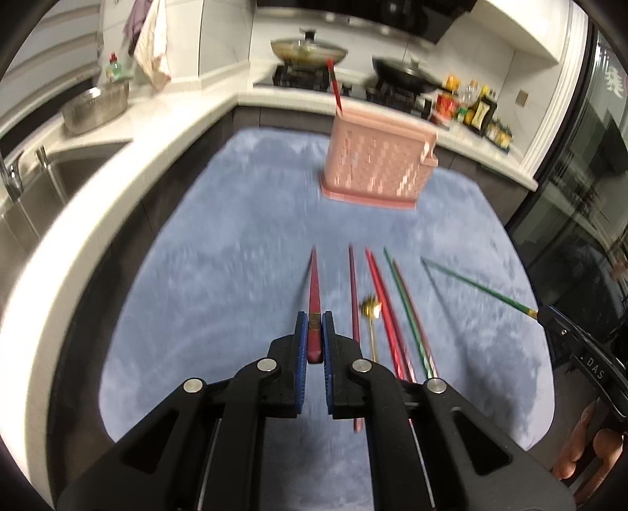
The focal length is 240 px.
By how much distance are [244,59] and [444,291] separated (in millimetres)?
1282

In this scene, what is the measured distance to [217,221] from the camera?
332 millimetres

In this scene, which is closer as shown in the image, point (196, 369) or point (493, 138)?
point (196, 369)

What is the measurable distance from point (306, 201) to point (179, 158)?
0.954 ft

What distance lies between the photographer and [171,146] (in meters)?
0.359

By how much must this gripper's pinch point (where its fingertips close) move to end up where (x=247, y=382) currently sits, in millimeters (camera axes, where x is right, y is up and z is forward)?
(-20, -5, -65)

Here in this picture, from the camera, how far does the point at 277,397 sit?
2.54 inches

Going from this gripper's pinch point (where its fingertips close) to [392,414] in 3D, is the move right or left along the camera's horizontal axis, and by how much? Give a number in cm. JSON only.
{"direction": "right", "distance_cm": 2.0}

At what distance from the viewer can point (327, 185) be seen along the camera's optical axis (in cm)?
39.5

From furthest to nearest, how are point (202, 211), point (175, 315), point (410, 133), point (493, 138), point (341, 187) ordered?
1. point (493, 138)
2. point (341, 187)
3. point (202, 211)
4. point (410, 133)
5. point (175, 315)

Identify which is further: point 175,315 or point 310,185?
point 310,185

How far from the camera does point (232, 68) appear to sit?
0.753m

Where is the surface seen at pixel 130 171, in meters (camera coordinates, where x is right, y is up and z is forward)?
(-0.290, 0.131, 0.283)

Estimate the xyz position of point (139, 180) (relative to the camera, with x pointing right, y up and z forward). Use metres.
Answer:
(-0.272, 0.116, 0.288)

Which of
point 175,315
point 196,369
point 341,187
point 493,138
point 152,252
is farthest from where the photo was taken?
point 493,138

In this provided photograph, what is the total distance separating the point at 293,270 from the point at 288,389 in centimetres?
23.7

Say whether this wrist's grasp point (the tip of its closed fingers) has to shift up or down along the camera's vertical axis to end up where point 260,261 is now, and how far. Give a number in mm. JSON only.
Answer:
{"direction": "up", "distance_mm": 26}

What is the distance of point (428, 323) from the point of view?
0.282m

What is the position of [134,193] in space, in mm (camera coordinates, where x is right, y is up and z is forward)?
(-275, 93, 284)

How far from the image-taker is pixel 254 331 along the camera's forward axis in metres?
0.245

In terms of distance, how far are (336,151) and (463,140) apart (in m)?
0.706

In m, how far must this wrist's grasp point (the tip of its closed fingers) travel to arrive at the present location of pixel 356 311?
0.159

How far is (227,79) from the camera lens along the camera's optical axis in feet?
2.403

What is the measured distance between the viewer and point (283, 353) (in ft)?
0.279

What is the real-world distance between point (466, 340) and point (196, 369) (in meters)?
0.337

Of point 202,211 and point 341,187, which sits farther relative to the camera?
point 341,187

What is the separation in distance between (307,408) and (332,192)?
32.5 cm
